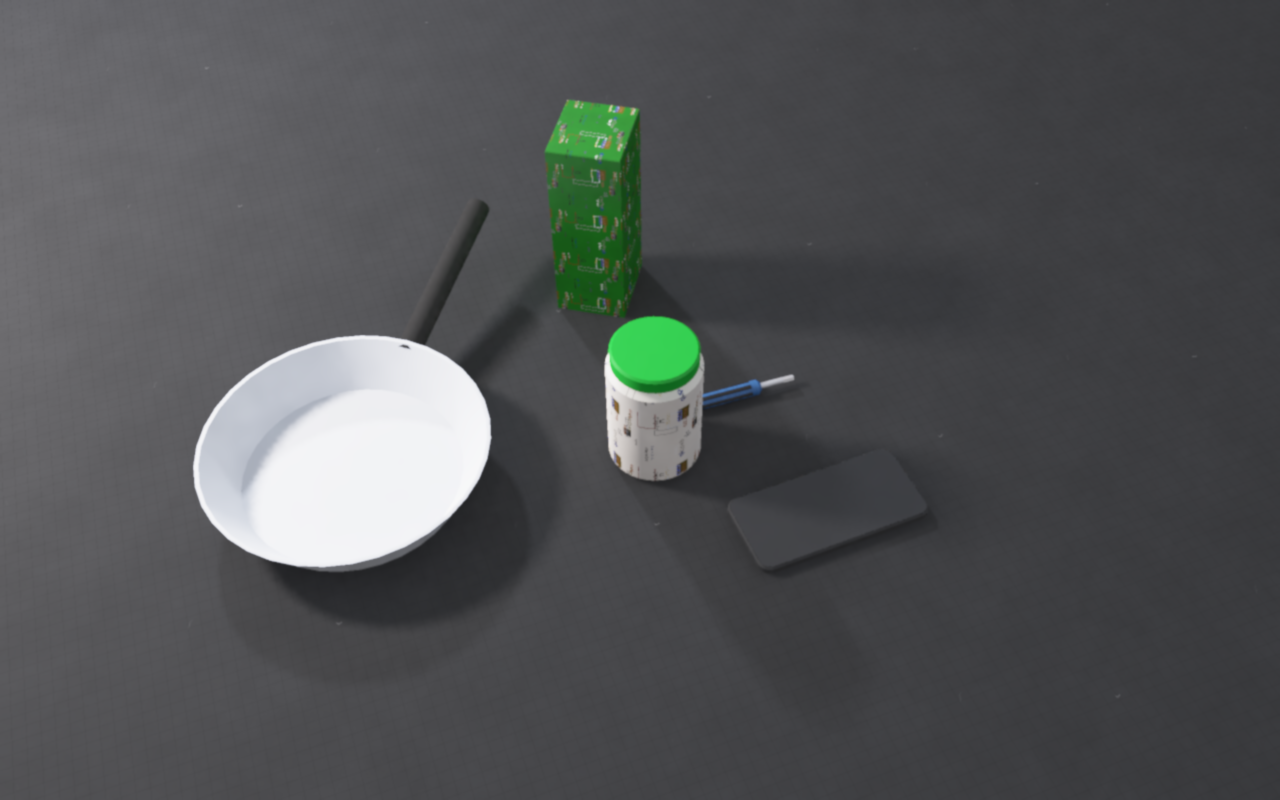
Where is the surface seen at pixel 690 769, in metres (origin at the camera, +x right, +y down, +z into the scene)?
(0.036, 0.261, 0.864)

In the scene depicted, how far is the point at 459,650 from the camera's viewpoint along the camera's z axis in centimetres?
92.7

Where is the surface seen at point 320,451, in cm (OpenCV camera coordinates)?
(-27.4, 4.4, 104.8)

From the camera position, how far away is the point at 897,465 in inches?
40.44

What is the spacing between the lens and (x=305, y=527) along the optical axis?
3.272 feet

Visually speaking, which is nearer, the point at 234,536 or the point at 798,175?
the point at 234,536

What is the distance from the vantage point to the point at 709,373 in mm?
1108

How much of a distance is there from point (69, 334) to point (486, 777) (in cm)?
61.0

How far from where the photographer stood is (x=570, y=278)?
3.705 ft

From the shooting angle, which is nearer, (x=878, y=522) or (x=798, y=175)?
(x=878, y=522)

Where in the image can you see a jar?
(654, 397)

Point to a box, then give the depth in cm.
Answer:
(595, 206), 105.6 cm

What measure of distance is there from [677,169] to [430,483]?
46.8 cm

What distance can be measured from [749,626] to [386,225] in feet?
1.894

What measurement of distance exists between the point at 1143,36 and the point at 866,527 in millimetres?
818

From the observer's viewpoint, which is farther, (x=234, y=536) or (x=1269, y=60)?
(x=1269, y=60)

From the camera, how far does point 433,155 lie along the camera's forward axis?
1316mm

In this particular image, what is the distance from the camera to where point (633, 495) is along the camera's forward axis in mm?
1020

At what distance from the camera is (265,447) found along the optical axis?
105.2cm
